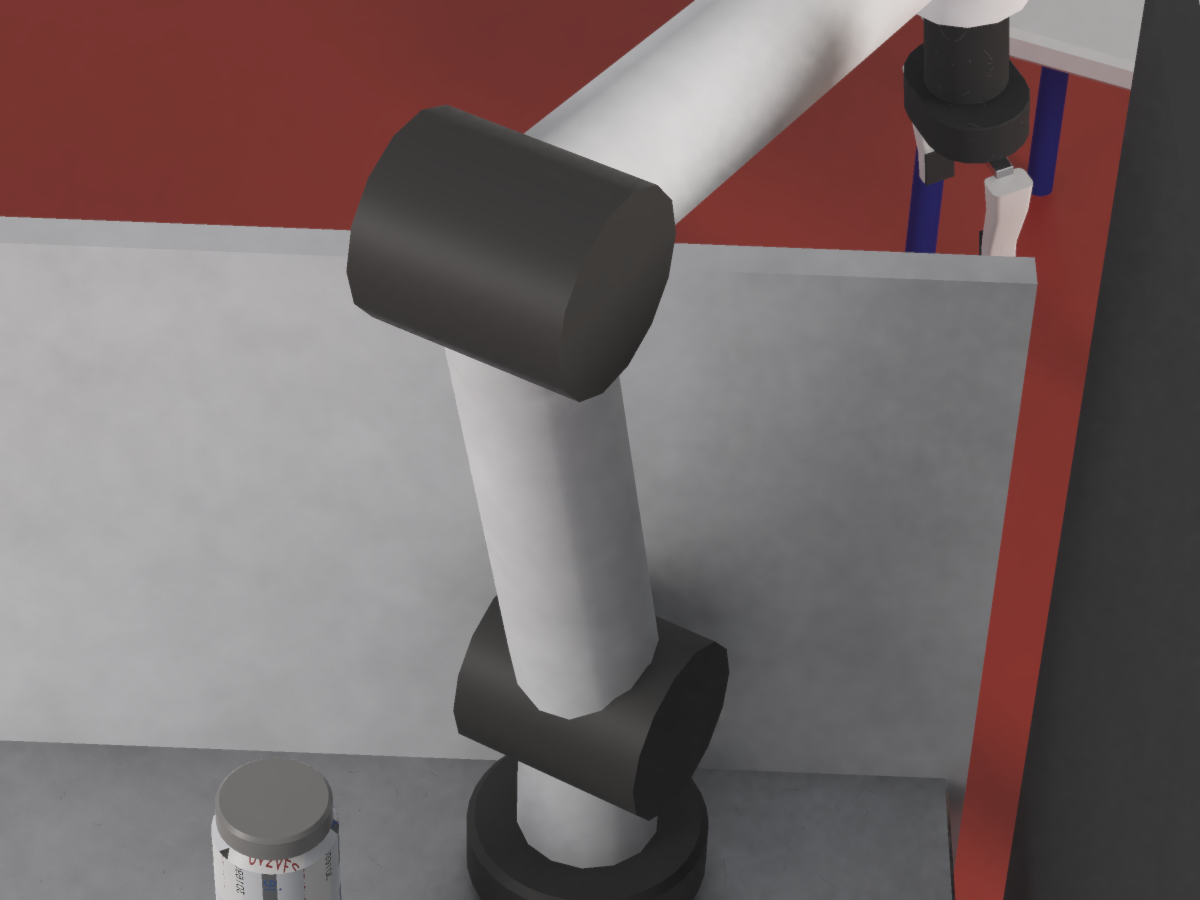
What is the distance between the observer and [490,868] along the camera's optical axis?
5.724 ft

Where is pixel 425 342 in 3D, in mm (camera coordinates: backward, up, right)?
(-1654, 52, -84)

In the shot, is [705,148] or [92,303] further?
[92,303]

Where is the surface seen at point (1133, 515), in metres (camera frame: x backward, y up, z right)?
(-1.509, -0.029, 0.233)

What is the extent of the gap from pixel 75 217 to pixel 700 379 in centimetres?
190.1

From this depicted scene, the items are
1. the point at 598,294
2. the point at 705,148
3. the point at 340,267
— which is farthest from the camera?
the point at 340,267

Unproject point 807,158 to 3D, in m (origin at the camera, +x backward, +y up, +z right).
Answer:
(-3.572, 0.302, 0.215)

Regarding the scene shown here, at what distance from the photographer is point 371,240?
1.414 m

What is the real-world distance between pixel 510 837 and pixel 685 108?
1.450 ft

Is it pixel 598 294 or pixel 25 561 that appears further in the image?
pixel 25 561

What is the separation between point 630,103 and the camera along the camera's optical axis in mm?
1479

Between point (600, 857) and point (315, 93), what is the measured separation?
78.93 inches

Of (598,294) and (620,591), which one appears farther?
(620,591)

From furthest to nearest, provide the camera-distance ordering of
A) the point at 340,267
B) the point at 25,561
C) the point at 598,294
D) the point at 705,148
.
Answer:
the point at 25,561, the point at 340,267, the point at 705,148, the point at 598,294

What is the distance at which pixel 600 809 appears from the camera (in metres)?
1.716

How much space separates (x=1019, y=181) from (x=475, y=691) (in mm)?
434

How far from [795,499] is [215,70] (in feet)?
6.746

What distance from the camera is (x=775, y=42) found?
61.29 inches

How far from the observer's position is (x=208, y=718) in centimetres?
183.0

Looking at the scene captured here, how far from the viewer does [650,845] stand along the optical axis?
5.760ft

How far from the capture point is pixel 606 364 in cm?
143.6

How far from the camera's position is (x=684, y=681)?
1.668 metres

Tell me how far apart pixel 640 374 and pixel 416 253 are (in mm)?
279
